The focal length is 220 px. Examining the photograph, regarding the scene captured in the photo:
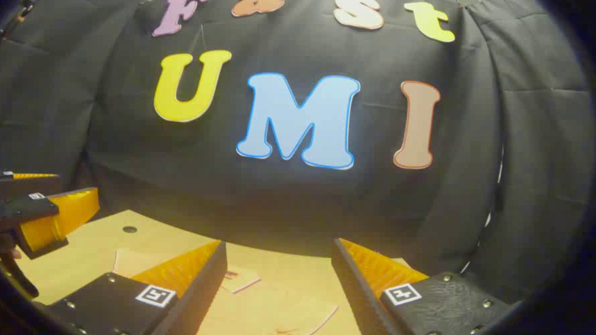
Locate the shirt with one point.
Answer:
(258, 320)

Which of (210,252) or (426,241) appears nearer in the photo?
(210,252)

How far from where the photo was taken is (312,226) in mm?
650

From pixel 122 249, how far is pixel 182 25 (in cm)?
97.6

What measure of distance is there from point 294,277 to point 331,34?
34.42 inches

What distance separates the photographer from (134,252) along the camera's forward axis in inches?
16.48

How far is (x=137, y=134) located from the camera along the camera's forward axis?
0.607 m

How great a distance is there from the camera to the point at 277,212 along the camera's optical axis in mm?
642

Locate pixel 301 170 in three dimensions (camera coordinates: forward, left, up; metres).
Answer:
(0.617, -0.012, -0.009)

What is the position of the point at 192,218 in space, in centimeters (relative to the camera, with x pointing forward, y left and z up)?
(65.3, 35.9, -20.5)

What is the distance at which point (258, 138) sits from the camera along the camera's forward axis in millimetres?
615

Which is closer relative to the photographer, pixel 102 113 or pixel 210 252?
pixel 210 252

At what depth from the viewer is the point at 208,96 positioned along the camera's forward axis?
1.991 feet

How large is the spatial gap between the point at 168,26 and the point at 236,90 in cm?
53.4

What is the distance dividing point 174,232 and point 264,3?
105.8cm

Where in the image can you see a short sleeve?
(311,316)

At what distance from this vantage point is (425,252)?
0.619 meters

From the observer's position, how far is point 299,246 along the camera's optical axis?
0.667 m

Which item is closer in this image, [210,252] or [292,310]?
[210,252]
